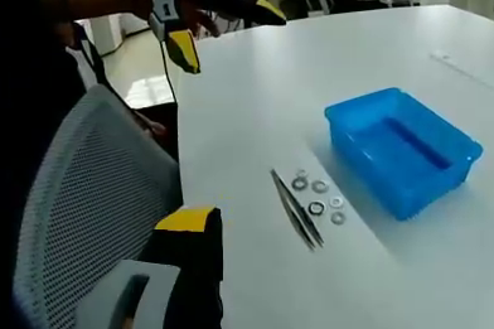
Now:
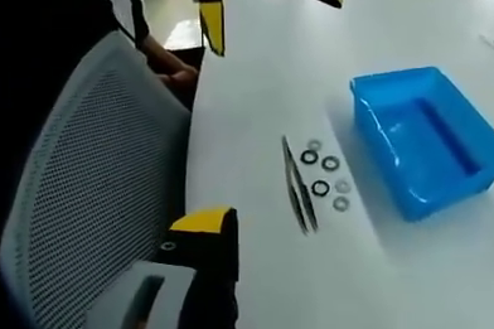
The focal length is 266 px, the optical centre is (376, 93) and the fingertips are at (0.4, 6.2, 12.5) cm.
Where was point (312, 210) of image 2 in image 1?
[314, 228]
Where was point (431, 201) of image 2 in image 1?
[416, 195]
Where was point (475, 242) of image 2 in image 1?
[462, 229]
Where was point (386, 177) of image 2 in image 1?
[372, 187]
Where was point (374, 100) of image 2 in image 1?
[348, 124]
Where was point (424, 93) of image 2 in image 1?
[390, 112]
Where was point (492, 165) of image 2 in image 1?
[462, 159]
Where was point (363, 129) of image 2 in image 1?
[343, 150]
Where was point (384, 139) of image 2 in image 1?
[364, 154]
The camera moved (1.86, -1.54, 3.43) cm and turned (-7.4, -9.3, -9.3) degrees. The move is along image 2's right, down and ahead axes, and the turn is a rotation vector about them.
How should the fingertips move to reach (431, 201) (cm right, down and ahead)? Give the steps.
Same point in image 1: (416, 195)
Lens distortion: small
With the camera's turn undone = (416, 195) rotated by (7.4, 9.3, 9.3) degrees = (444, 168)
Shift in y = 168 − 201 = -33 px
Pixels from centre = 168 − 93 = 75 px
Depth = (focal length × move down − pixels from centre × move ahead) / shift = (266 × (-1.54) − 75 × 3.43) / (-33) = (-409.64 − 257.25) / (-33) = -666.89 / (-33) = 20.2 cm
Right of the camera ≈ 4.5 cm
Down from the camera ≈ 8.8 cm
Offset = (right, down, depth) − fingertips = (4.5, 8.8, 20.2) − (0.4, 6.2, 12.5) = (4.1, 2.6, 7.7) cm
Between the fingers? no
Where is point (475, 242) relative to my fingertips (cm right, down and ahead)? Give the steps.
Same point in image 1: (462, 229)
Lens distortion: too large to triangulate
Estimated depth ≈ 21.4 cm
Right of the camera ≈ 9.5 cm
Down from the camera ≈ 14.3 cm
Offset = (right, down, depth) − fingertips = (9.5, 14.3, 21.4) − (0.4, 6.2, 12.5) = (9.1, 8.1, 8.9) cm
Between the fingers? no
